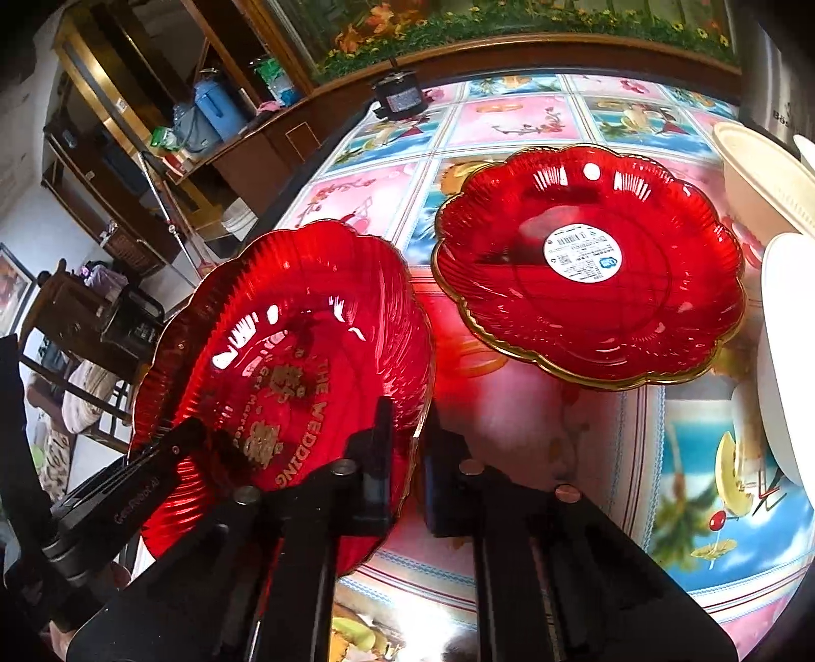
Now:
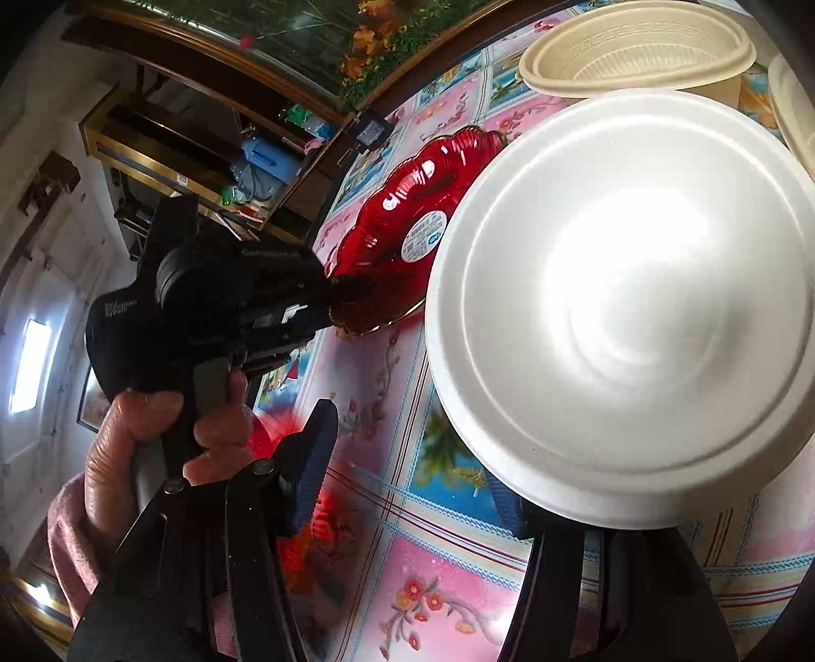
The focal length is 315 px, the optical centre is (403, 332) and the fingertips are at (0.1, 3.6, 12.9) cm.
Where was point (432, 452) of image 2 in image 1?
[666, 544]
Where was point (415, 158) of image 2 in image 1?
[567, 152]
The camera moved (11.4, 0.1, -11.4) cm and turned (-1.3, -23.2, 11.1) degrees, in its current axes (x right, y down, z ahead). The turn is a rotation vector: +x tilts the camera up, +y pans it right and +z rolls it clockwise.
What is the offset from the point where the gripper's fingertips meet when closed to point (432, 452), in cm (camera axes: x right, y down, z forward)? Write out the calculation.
In image 1: (666, 544)
Lens distortion: too large to triangulate
Estimated depth ≈ 13.3 cm
Right of the camera ≈ 1.3 cm
Down from the camera ≈ 5.4 cm
From the fingertips = (right, down, depth) - fingertips = (1.3, 5.4, 13.3) - (0.1, 3.6, 12.9) = (1.2, 1.8, 0.4) cm
Would the fingertips close on that exact spot? maybe
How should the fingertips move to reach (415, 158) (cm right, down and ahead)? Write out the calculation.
In image 1: (567, 152)
Lens distortion: too large to triangulate
Estimated depth ≈ 20.8 cm
Right of the camera ≈ 0.9 cm
Down from the camera ≈ -12.9 cm
From the fingertips = (right, down, depth) - fingertips = (0.9, -12.9, 20.8) - (0.1, 3.6, 12.9) = (0.8, -16.5, 7.9) cm
Would the fingertips close on that exact spot? no
